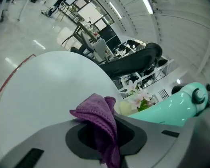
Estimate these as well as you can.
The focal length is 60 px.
Point 109,36 and the cloth at pixel 99,120 differ in depth, and the closer of them is the cloth at pixel 99,120.
From where the picture was taken, point 68,37 is about 1.10 metres away.
Seen from the camera, point 129,50 lies at a depth of 1.97 metres.
Taking point 147,81 as the reference, point 122,51 is farther away by 0.90 metres.
The depth of point 111,37 is 1.74 metres.
The camera sees point 111,36 at a depth of 1.71 metres.
